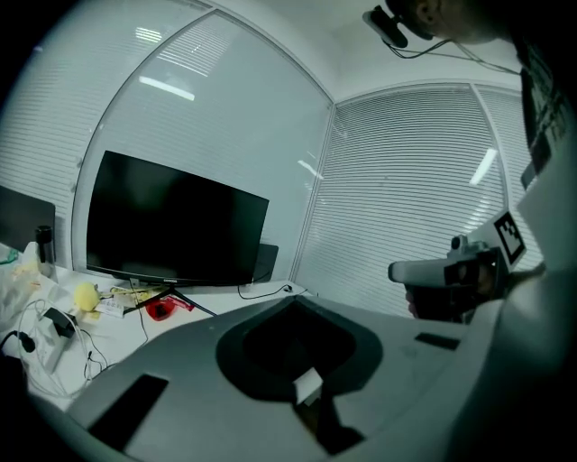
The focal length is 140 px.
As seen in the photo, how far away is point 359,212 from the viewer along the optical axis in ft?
2.574

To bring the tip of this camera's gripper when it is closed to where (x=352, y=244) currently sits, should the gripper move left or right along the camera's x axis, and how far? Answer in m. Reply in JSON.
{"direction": "right", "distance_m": 0.367}

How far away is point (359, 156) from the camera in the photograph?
0.857 metres

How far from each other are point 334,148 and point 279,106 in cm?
55.1

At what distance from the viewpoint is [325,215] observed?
93.5cm

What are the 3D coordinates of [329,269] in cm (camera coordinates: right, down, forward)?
(24.9, 24.4, 82.0)

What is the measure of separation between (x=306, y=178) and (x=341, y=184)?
283mm

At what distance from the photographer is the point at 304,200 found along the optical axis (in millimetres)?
1058

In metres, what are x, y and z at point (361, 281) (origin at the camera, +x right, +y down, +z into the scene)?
(0.400, 0.286, 0.680)

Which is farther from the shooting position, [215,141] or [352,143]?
[352,143]

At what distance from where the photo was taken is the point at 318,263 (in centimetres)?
87.6

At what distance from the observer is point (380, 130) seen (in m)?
0.776

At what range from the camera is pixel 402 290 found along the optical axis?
537 mm

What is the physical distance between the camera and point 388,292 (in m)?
0.579

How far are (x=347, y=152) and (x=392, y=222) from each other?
0.640 meters

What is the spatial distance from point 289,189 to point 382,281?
0.819 m

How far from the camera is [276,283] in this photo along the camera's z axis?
0.892 meters

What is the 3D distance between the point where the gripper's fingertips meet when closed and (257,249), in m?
0.497

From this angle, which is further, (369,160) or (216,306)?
(369,160)

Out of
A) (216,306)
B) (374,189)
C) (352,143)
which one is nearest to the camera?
(216,306)

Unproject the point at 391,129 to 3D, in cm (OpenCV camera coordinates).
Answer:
(74.6, -74.2, 72.1)

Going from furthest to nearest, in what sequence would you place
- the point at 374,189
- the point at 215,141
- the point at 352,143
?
the point at 352,143 > the point at 374,189 > the point at 215,141

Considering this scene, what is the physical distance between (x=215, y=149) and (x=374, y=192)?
3.113ft

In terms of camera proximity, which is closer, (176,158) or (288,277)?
(176,158)

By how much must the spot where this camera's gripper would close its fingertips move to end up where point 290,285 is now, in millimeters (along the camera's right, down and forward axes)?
(-2, 329, 797)

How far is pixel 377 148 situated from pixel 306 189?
0.609m

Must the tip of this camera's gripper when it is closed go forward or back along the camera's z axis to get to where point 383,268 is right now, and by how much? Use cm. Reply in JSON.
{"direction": "forward", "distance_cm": 51.7}
